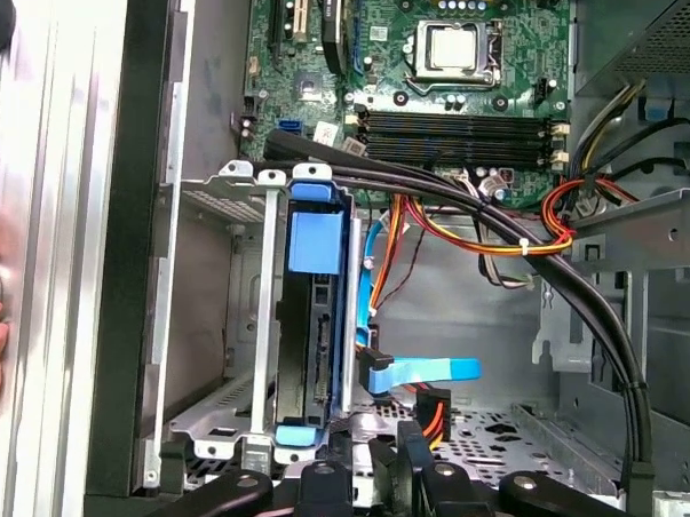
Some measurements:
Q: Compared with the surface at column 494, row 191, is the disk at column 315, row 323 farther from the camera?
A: No.
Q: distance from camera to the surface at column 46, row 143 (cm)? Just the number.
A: 37.7
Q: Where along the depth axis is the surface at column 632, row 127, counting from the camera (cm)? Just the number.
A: 34.0
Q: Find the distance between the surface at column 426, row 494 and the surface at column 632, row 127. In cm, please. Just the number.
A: 34.8
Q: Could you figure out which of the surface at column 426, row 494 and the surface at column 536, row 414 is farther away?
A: surface at column 536, row 414
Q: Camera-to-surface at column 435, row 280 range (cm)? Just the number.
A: 35.1
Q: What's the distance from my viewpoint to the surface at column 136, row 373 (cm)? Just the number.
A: 18.3
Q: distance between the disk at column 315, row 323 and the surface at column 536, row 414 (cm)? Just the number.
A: 21.9
